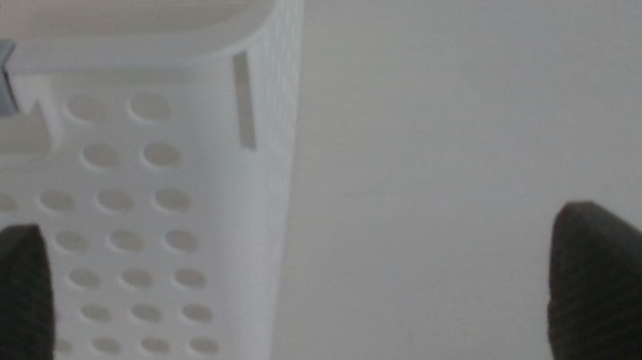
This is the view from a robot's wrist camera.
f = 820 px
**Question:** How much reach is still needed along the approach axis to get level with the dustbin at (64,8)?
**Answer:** 334 mm

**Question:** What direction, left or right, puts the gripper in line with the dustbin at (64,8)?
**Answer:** left

